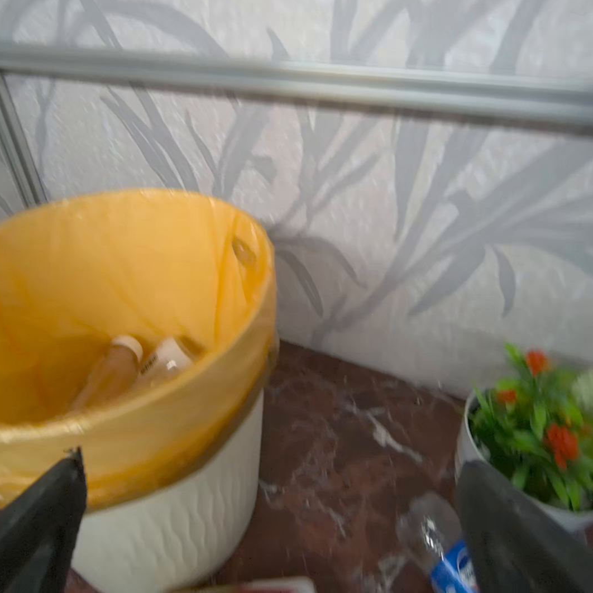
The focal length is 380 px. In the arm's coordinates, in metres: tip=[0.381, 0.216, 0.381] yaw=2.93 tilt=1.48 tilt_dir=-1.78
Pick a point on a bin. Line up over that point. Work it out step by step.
Bin: at (185, 502)
Going straight down, the gripper lands: below the image
Error right in the image ≈ -0.061 m
Error up in the image ≈ 0.090 m
Image right, in the arm's axes = (cos(yaw), sin(yaw)) = (cos(2.93), sin(2.93)) = (-0.978, 0.210)
Image up, in the arm's axes = (-sin(yaw), cos(yaw)) = (-0.210, -0.978)
Move = error right × image right + error up × image up = -0.061 × (-0.978, 0.210) + 0.090 × (-0.210, -0.978) = (0.041, -0.101) m
Goal = tip + move = (0.381, 0.216) + (0.041, -0.101) = (0.422, 0.115) m
Length of the move = √(0.041² + (-0.101)²) = 0.109 m
Lined up to begin with (within 0.02 m)? 0.109 ≥ 0.02, so no
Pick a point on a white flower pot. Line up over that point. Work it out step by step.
White flower pot: at (544, 445)
Going straight down, the gripper lands: below the image
Error right in the image ≈ 0.233 m
Error up in the image ≈ 0.137 m
Image right, in the arm's axes = (cos(yaw), sin(yaw)) = (cos(2.93), sin(2.93)) = (-0.978, 0.210)
Image up, in the arm's axes = (-sin(yaw), cos(yaw)) = (-0.210, -0.978)
Move = error right × image right + error up × image up = 0.233 × (-0.978, 0.210) + 0.137 × (-0.210, -0.978) = (-0.257, -0.085) m
Goal = tip + move = (0.381, 0.216) + (-0.257, -0.085) = (0.124, 0.131) m
Length of the move = √((-0.257)² + (-0.085)²) = 0.271 m
Lined up to begin with (within 0.02 m)? 0.271 ≥ 0.02, so no
